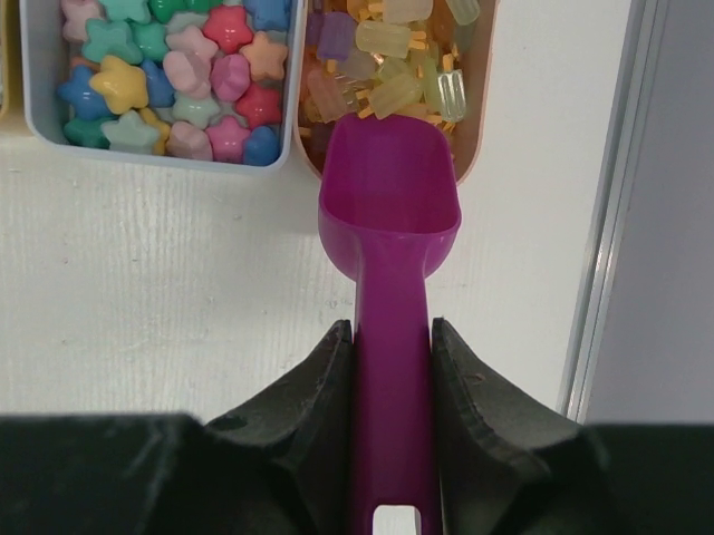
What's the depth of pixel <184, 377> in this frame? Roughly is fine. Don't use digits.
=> two hundred eighty-four millimetres
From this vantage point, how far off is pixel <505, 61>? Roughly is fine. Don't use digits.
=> two hundred ninety-six millimetres
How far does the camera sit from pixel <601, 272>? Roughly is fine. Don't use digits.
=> three hundred seventy-three millimetres
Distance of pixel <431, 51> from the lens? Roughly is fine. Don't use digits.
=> two hundred fifty-two millimetres
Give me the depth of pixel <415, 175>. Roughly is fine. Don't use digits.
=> one hundred ninety-five millimetres
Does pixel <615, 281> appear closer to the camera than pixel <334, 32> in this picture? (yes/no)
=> no
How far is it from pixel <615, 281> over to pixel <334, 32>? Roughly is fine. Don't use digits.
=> three hundred millimetres
